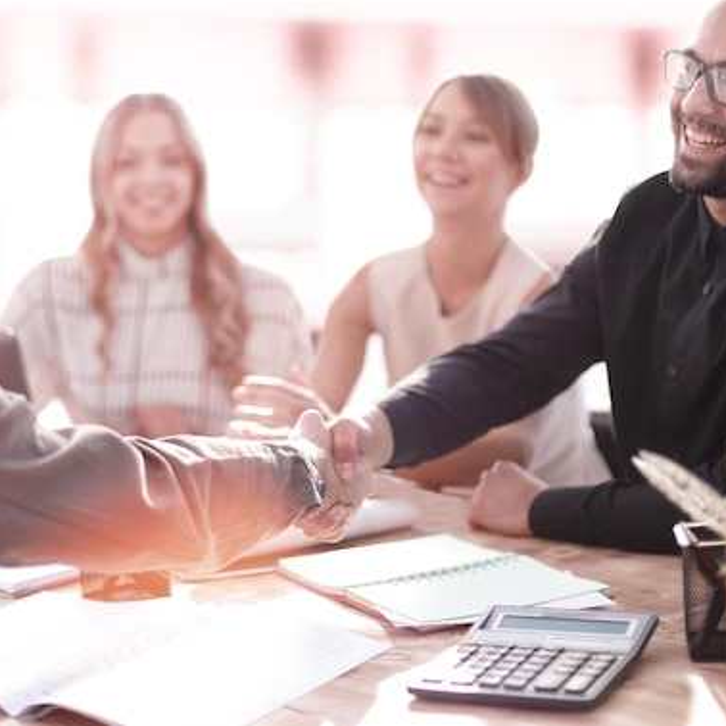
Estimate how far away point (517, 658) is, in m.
1.20
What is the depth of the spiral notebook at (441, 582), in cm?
153.4
